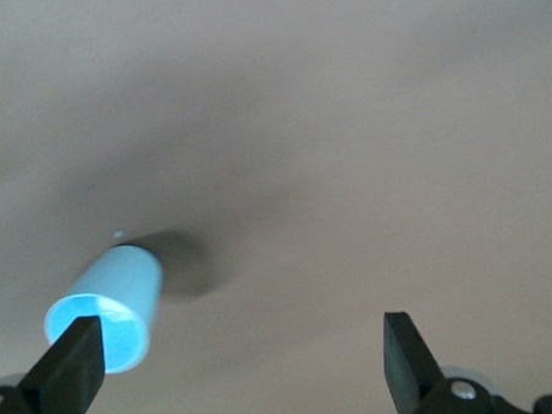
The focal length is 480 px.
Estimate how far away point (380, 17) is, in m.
0.34
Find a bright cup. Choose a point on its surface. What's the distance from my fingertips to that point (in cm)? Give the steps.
Where the fingertips would meet: pixel (246, 319), depth ~ 16.4 cm
Bright cup: pixel (117, 291), depth ~ 35.4 cm
Forward = object depth - fingertip depth = 35.4 - 16.4 = 19.0 cm
Right of the fingertips ~ -10.9 cm
Down from the fingertips ~ 4.9 cm
Total distance = sqrt(forward**2 + right**2 + down**2) = sqrt(19.0**2 + (-10.9)**2 + 4.9**2) = 22.4 cm
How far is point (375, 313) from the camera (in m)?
0.44
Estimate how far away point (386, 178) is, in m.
0.39
